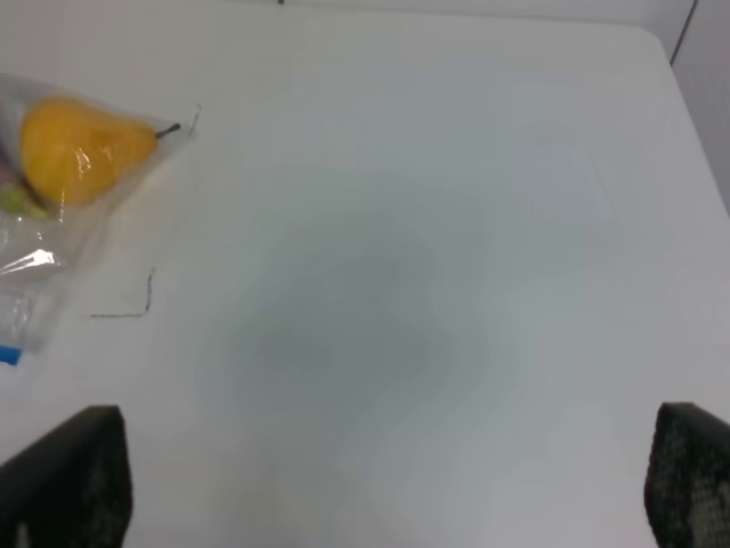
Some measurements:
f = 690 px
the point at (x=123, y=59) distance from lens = 65.1 centimetres
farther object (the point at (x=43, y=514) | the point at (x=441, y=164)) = The point at (x=441, y=164)
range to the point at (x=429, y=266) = 49.7 centimetres
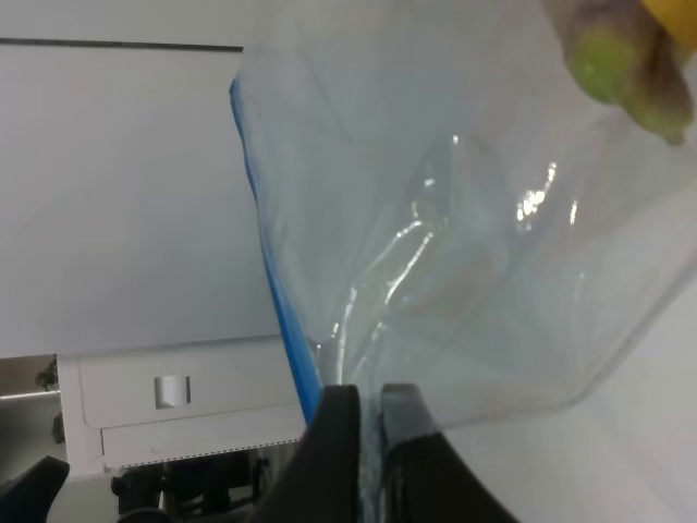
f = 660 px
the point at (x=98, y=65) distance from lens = 48.8 centimetres
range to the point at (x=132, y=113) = 50.5 centimetres
